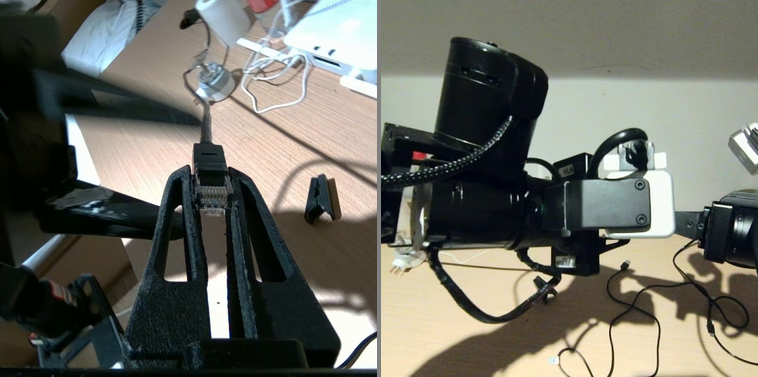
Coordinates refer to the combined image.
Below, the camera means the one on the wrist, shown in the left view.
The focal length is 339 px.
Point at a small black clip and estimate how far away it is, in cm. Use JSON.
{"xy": [322, 198], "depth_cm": 40.4}
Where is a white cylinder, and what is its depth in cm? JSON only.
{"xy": [224, 16], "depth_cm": 66.6}
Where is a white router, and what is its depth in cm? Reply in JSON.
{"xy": [360, 36], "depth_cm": 45.6}
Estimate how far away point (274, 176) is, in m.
0.471
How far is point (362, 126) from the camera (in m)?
0.424
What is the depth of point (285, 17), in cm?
59.6
